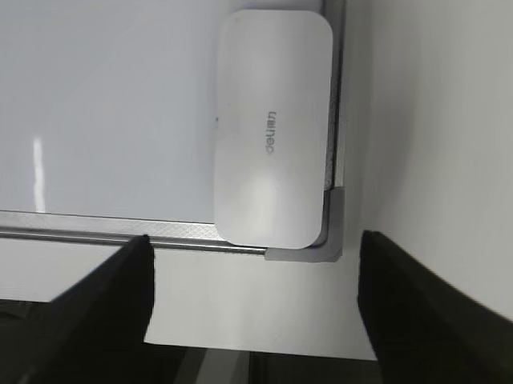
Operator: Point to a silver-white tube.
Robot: silver-white tube not found
